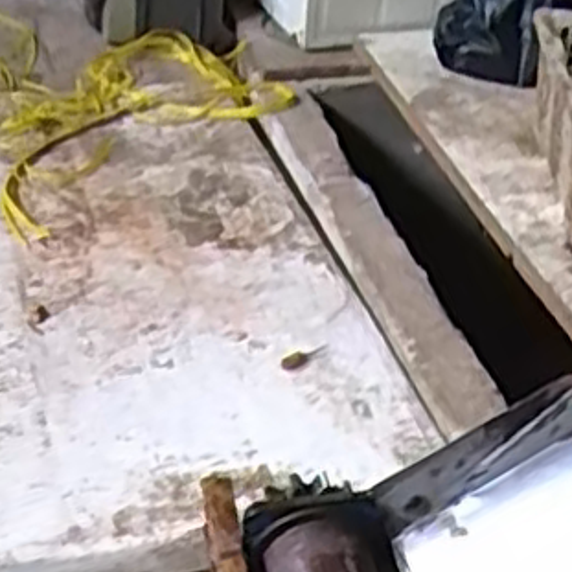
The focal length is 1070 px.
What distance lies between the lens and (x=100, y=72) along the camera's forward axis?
1607 millimetres

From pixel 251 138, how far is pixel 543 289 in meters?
0.507

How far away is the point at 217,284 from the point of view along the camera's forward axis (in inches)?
46.95

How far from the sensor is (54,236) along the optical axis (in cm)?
126.5

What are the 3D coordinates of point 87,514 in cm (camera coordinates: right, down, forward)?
(-16.8, 19.3, 90.0)

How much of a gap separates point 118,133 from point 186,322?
0.457m

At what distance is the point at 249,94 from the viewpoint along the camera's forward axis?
1.611 meters

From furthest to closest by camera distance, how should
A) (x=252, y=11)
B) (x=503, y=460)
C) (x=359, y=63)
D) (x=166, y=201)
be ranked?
(x=252, y=11) → (x=359, y=63) → (x=166, y=201) → (x=503, y=460)

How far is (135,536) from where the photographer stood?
2.905 feet

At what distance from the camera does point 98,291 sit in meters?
1.180

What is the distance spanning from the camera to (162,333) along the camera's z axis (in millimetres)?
1112

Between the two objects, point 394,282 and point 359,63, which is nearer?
point 394,282

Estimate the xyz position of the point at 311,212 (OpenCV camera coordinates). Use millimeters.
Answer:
(32, -93, 1340)

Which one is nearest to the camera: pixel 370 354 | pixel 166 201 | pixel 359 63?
pixel 370 354

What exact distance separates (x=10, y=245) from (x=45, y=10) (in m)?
0.784

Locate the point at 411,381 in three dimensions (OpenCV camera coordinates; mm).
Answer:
(127, 97, 1091)

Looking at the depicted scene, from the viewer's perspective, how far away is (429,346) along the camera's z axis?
3.680 feet

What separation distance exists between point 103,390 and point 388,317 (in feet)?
1.051

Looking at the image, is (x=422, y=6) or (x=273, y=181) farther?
(x=422, y=6)

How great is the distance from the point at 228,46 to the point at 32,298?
0.819 metres

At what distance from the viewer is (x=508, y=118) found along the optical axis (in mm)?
1506

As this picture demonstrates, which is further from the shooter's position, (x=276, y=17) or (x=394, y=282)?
(x=276, y=17)

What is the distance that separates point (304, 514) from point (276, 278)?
26.17 inches
